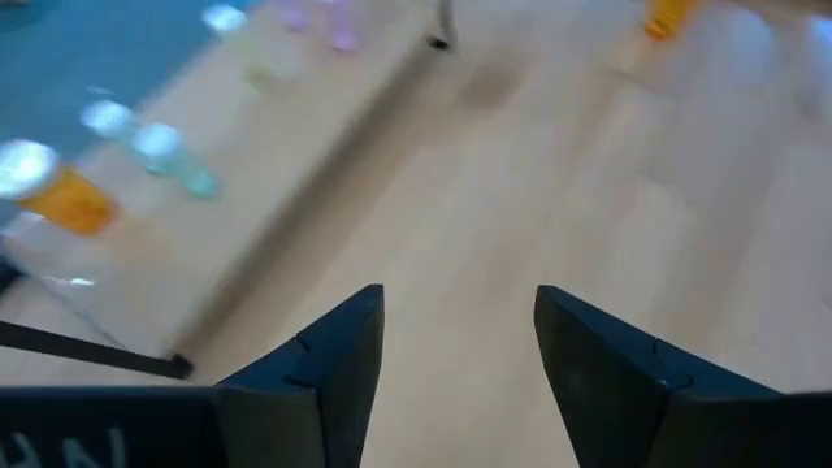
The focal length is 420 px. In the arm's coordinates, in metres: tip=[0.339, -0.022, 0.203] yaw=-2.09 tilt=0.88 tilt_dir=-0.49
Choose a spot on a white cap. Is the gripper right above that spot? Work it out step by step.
White cap: pixel (30, 160)
Going straight down, the gripper lands at: (448, 417)
Offset right in the image ≈ -0.284 m
Offset up in the image ≈ 0.154 m
Image right, in the arm's axes = (cos(yaw), sin(yaw)) = (cos(-2.09), sin(-2.09)) = (-0.496, -0.868)
Image up, in the arm's axes = (-sin(yaw), cos(yaw)) = (0.868, -0.496)
Move = offset right * image right + offset up * image up = -0.284 * (-0.496, -0.868) + 0.154 * (0.868, -0.496) = (0.275, 0.170) m
New position = tip + move = (0.339, -0.022) + (0.275, 0.170) = (0.614, 0.148) m
Length of the move = sqrt(0.275^2 + 0.170^2) = 0.323 m
Lined up (within 0.02 m)? 0.323 >= 0.02, so no
